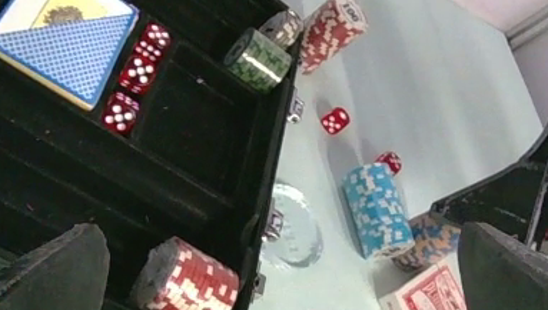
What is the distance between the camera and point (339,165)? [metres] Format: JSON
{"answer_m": 0.517}
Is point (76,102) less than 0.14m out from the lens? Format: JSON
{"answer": false}
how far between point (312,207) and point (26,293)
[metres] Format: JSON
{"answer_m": 0.372}
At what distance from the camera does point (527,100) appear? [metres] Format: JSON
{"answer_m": 0.899}
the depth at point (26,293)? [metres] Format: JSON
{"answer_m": 0.104}
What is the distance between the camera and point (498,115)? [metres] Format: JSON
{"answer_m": 0.801}
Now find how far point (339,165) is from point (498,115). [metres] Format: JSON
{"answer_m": 0.376}
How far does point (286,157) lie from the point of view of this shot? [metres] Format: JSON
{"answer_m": 0.475}
